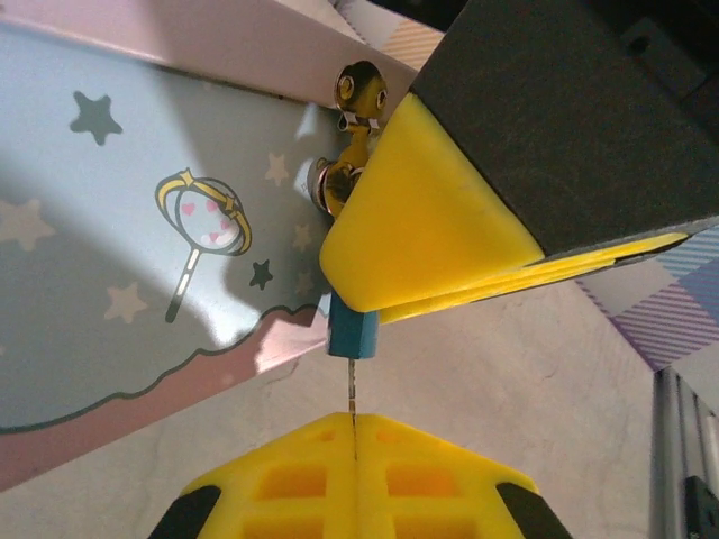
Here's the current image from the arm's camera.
dist point <107, 467> to point <251, 82> in cm? Just the number.
=> 14
Can you tell how far point <492, 314> is from the camera in cm? Just the number.
=> 37
Can you tell how far point <251, 82> is from the camera in cm? Just the number.
=> 7
Between point <52, 393> and point <492, 314>, how far is it in cm? Just the number.
=> 34
How far does the camera sit from point <107, 467> in cm? Just the number.
=> 14
Find the depth of point <403, 486>. (Unit: cm) Just the number.
=> 7
distance from camera to point <390, 129> in cm? Just the number.
=> 7
